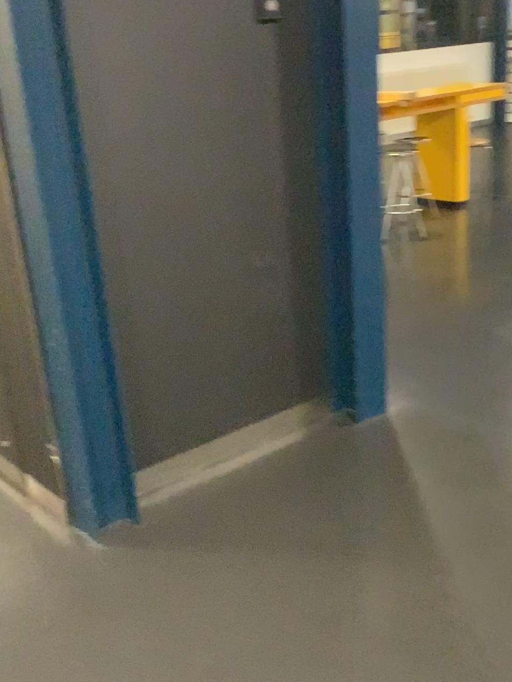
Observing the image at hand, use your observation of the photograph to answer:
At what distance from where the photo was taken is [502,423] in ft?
10.3

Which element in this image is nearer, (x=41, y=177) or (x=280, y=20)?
(x=41, y=177)

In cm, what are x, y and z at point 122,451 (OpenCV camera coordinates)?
(-40, 34, 262)

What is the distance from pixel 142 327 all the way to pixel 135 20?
0.90 m

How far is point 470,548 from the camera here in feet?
7.94

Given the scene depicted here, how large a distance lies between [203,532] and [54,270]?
0.90 meters

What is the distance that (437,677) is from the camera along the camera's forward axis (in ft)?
6.41

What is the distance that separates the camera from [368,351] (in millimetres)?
3154

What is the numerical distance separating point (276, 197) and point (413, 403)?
1032 mm

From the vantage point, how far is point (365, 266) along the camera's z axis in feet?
10.0

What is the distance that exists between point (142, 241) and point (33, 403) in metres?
0.66

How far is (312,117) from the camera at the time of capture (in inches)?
115

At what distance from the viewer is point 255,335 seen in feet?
9.82

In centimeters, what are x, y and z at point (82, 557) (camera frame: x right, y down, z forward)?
(-51, 64, 256)

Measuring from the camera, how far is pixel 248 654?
2.09 meters

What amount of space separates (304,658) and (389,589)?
0.34m

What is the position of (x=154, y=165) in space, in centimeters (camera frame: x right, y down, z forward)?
(-30, -52, 259)

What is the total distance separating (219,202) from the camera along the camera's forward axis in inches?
109

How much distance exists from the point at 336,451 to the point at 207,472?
467 millimetres
